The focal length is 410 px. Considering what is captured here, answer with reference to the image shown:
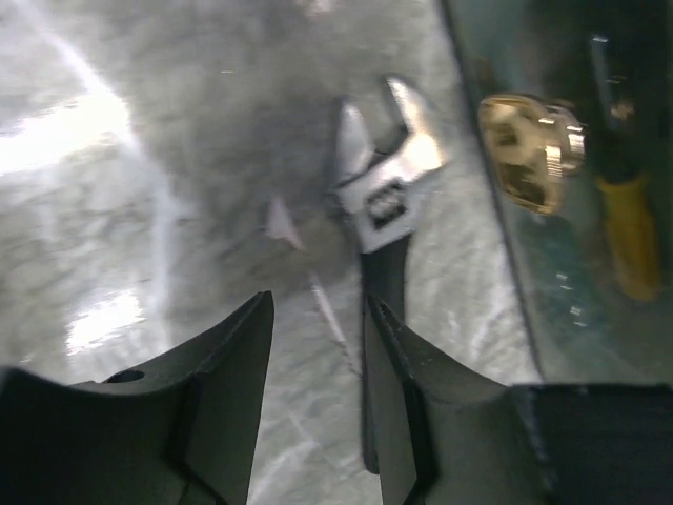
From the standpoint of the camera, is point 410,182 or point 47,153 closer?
point 47,153

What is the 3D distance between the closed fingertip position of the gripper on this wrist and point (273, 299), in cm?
2.4

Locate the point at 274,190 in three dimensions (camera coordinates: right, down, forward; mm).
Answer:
(-22, -23, 149)

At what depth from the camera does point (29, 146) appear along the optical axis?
4.68 inches

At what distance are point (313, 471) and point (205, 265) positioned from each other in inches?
4.94

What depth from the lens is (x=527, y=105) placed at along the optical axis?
0.113m

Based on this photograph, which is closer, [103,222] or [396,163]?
[103,222]

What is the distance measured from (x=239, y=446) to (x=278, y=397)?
0.083 m

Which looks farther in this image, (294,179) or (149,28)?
(294,179)

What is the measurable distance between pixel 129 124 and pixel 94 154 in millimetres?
14

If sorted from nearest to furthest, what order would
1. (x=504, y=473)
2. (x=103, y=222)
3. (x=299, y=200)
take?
1. (x=504, y=473)
2. (x=103, y=222)
3. (x=299, y=200)

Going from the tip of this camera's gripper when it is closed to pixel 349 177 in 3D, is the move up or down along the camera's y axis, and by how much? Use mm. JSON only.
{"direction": "up", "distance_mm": 47}

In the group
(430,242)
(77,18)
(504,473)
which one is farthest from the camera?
(430,242)

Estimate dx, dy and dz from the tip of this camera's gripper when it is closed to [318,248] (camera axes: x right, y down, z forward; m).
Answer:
(-0.001, -0.020, 0.014)

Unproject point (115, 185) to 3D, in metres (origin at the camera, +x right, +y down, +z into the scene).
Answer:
(-0.070, -0.022, 0.130)

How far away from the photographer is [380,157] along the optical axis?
0.158 m

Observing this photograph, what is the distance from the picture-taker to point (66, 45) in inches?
4.48

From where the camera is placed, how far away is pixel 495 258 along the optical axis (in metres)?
0.197

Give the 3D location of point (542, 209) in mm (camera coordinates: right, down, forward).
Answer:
(65, -14, 129)

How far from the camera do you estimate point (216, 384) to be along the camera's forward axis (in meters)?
0.081

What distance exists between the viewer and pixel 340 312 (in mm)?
178

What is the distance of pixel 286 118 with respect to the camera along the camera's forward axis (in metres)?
0.141

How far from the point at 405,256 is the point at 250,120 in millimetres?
85

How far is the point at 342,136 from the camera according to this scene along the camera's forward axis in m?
0.150

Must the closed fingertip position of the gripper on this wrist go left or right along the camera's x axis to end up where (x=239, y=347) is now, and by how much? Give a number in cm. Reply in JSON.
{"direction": "left", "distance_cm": 1.7}

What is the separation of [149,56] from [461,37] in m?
0.107

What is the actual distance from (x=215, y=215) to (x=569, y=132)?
0.113 m
